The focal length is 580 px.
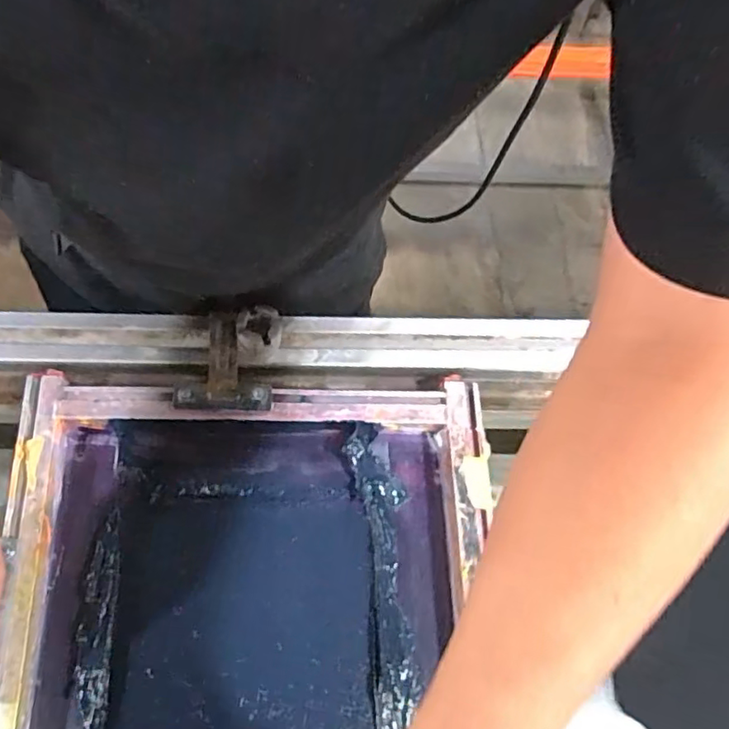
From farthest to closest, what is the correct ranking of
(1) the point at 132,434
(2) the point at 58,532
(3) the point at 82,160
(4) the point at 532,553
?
(1) the point at 132,434 > (2) the point at 58,532 > (3) the point at 82,160 > (4) the point at 532,553

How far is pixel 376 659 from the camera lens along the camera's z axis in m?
0.429

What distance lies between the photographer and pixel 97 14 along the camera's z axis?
0.240 metres

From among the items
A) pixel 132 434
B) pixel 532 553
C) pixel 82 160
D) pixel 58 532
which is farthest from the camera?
pixel 132 434

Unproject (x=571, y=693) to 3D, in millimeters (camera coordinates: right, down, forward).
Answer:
(84, 137, 231)

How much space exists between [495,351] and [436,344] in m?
0.055

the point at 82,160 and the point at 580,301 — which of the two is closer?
the point at 82,160

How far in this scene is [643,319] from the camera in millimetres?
248

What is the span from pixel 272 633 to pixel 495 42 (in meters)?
0.401

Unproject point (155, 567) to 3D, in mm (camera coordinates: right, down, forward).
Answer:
(-175, 171, 440)

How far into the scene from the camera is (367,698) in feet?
1.356

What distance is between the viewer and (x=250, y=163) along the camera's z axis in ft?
1.095

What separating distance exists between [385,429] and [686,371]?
314mm

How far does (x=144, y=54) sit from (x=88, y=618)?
375 mm

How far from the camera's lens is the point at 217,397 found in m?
0.499

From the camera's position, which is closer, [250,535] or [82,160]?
[82,160]

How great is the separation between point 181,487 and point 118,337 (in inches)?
6.40

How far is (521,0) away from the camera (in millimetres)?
250

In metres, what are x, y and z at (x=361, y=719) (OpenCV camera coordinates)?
(-0.002, 0.274, 0.405)

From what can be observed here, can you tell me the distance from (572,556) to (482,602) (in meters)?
0.046

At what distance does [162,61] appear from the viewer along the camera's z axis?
0.881 ft

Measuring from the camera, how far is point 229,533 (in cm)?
46.8

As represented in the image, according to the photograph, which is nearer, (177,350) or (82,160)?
(82,160)
